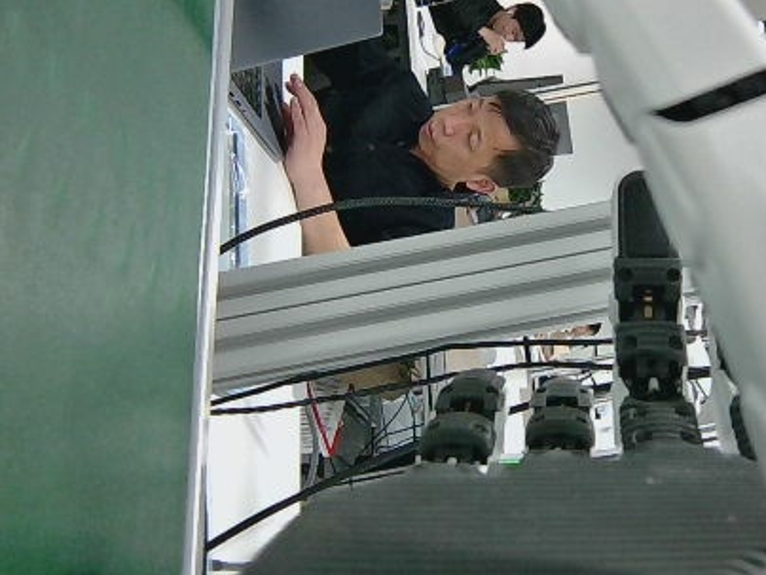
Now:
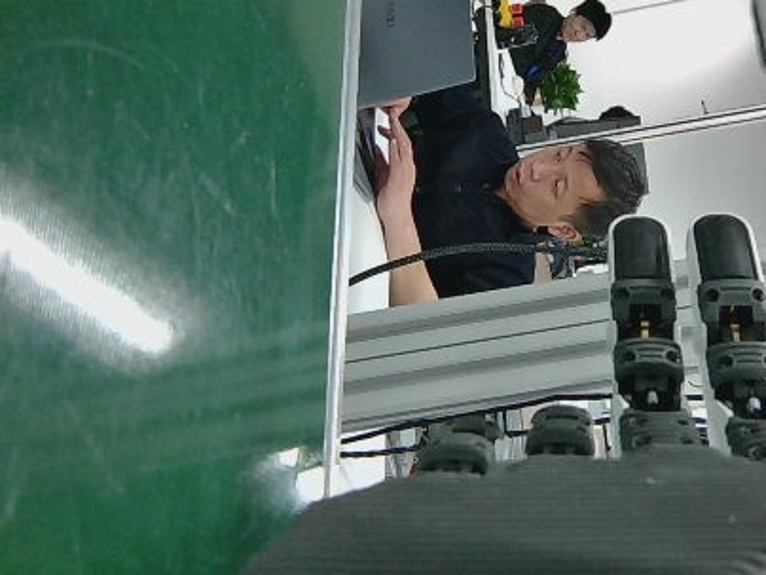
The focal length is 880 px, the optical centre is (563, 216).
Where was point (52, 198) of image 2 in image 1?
out of view
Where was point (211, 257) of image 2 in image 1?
[55, 212]
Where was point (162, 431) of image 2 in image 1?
out of view
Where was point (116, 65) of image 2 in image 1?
out of view
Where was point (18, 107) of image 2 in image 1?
out of view
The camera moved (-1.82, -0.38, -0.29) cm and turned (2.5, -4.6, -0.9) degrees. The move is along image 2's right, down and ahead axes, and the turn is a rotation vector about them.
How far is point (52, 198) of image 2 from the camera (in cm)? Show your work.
In image 1: out of view, so can't triangulate
Depth by eye ≈ 18.6 cm
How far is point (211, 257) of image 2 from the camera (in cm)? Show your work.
In image 1: (55, 212)
Lens distortion: small
Corrected for the turn = (55, 212) rotated by (-2.5, 4.6, 0.9) degrees = (145, 243)
Parallax in x = 145 - 211 = -66 px
Pixels from centre = 145 - 563 = -418 px
Depth = (focal length * move right - pixels from centre * move ahead) / parallax = (880 * (-1.82) - (-418) * (-0.29)) / (-66) = (-1601.6 - 121.22) / (-66) = -1722.82 / (-66) = 26.1 cm
